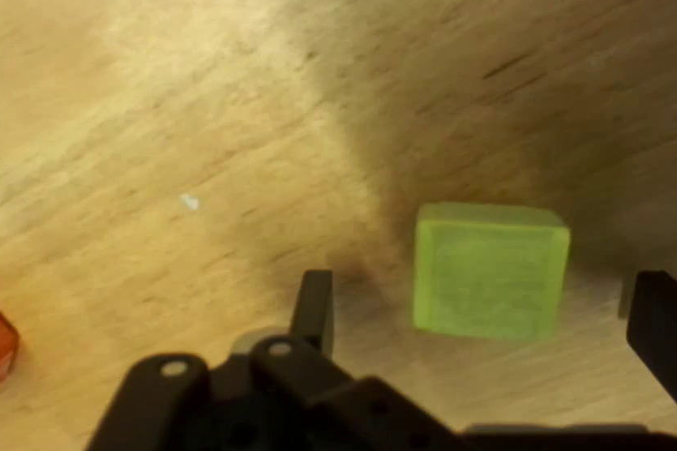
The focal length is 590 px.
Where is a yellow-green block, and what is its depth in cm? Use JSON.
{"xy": [493, 278], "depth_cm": 13.6}
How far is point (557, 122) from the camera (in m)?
0.148
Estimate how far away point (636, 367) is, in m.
0.177
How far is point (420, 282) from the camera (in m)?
0.139
